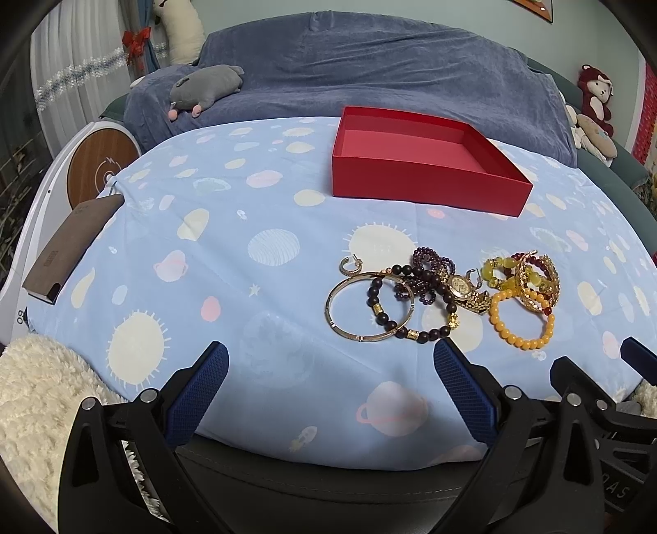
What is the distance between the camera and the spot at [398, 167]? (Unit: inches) Approx. 9.1 inches
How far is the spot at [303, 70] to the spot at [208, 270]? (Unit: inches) Approx. 51.3 inches
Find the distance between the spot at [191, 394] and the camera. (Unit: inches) Approx. 2.8 inches
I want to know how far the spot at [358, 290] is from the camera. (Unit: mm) Approx. 186 millimeters
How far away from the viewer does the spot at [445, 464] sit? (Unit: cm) Approx. 10.2 centimeters
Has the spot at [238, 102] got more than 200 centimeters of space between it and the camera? Nope
